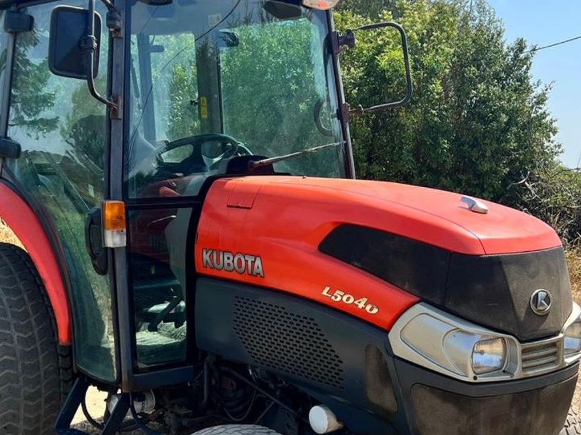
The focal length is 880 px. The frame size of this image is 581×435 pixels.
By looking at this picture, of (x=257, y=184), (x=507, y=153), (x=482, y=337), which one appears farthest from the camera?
(x=507, y=153)

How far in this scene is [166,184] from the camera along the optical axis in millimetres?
3449

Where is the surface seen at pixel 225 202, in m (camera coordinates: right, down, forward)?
(-0.24, -0.05, 3.26)

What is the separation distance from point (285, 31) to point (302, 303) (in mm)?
1390

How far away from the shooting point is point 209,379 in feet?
11.4

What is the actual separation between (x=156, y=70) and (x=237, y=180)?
1.89 feet

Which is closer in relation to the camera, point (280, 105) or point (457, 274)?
point (457, 274)

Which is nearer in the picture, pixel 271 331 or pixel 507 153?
pixel 271 331

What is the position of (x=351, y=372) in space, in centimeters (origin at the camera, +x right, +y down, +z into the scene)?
(20, 50, 283)

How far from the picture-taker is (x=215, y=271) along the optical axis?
10.7ft

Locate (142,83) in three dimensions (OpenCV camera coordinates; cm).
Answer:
(-57, -52, 347)

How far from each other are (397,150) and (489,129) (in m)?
1.37

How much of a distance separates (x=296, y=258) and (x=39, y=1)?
1770mm

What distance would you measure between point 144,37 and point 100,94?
1.10ft

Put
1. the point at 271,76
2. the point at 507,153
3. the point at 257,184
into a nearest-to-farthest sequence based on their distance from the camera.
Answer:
the point at 257,184
the point at 271,76
the point at 507,153

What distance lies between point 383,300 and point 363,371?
242 millimetres

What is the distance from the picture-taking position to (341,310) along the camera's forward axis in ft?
9.38

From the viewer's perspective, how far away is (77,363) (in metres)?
3.74

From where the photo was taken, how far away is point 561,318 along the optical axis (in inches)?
113

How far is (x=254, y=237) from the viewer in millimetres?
3110

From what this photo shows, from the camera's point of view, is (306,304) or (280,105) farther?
(280,105)

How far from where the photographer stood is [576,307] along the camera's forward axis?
10.3 ft

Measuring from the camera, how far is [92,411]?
531cm
